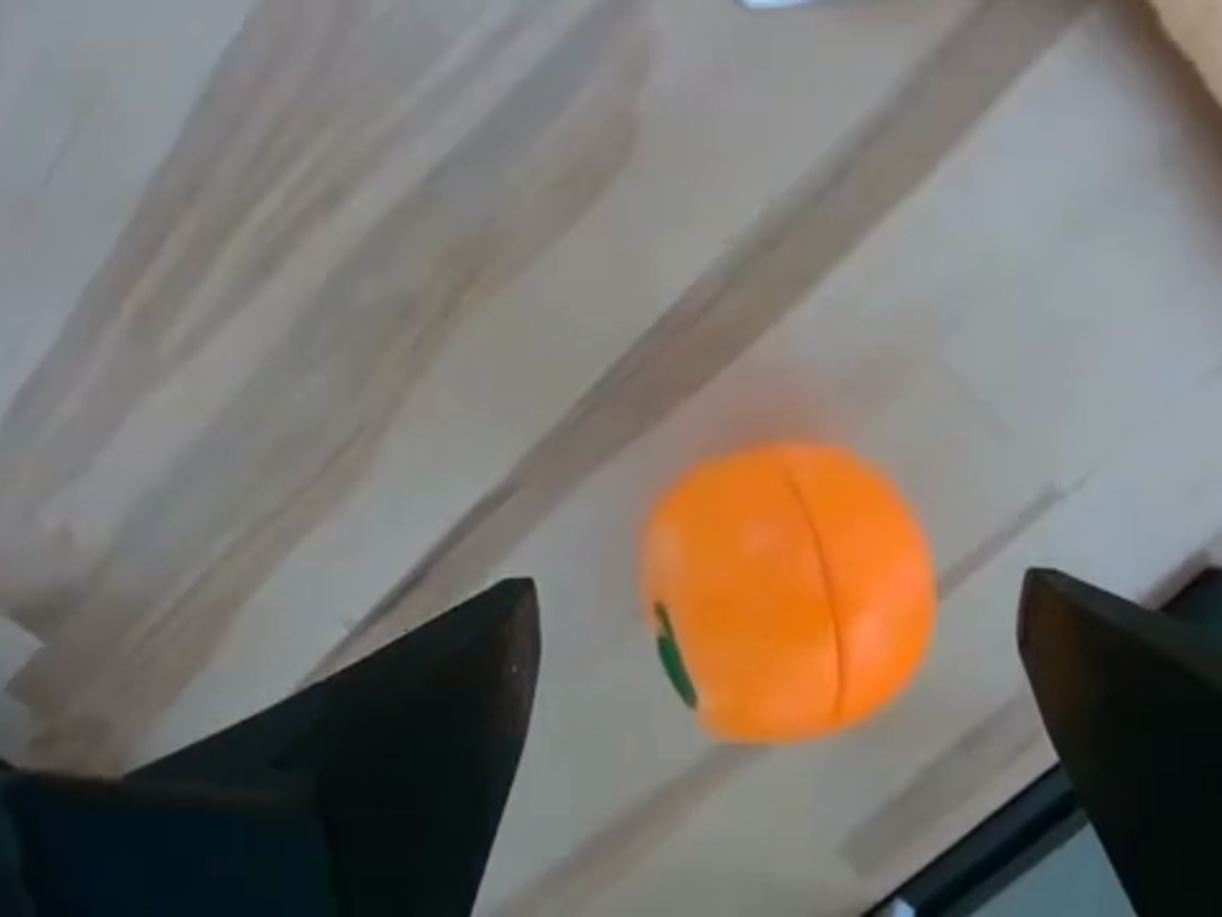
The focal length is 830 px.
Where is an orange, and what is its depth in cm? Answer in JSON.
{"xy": [787, 625], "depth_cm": 12.8}
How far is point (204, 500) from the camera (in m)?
0.166
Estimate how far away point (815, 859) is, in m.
0.205
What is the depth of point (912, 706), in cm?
19.2
